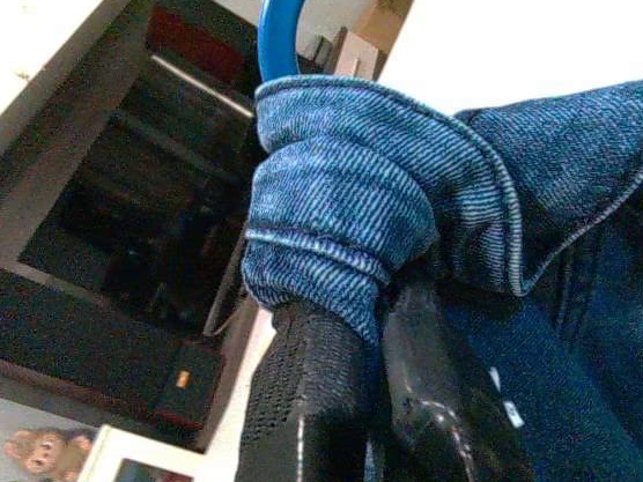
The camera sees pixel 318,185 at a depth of 3.1 inches.
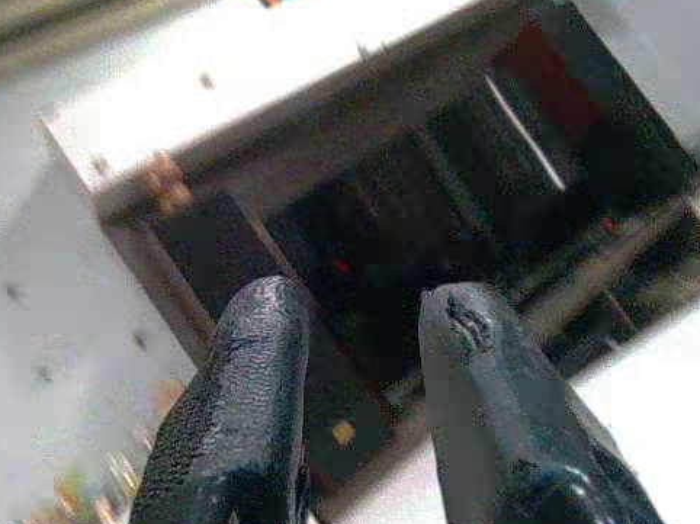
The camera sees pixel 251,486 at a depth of 2.3 inches.
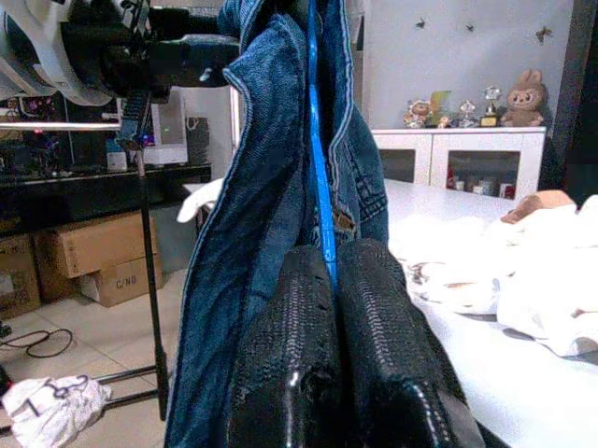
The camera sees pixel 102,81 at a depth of 8.8 inches.
